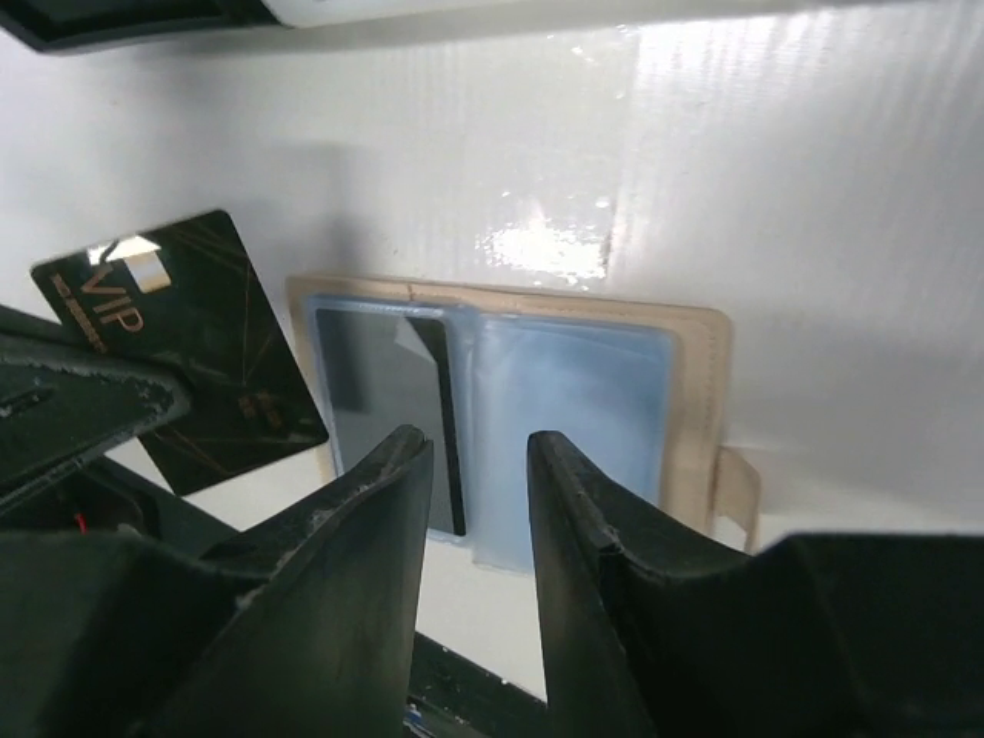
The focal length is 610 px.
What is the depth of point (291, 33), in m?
0.194
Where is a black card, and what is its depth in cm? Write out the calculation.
Location: (169, 295)
Edges: (128, 239), (234, 476)
Size in pixels = √((234 - 128)² + (476 - 239)²) = 260 px
Physical size ≈ 8.2 cm
Distance from the camera = focal length · physical size / size in pixels = 610 · 8.2 / 260 = 19.2 cm
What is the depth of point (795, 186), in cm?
14.2
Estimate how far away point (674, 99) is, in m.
0.148
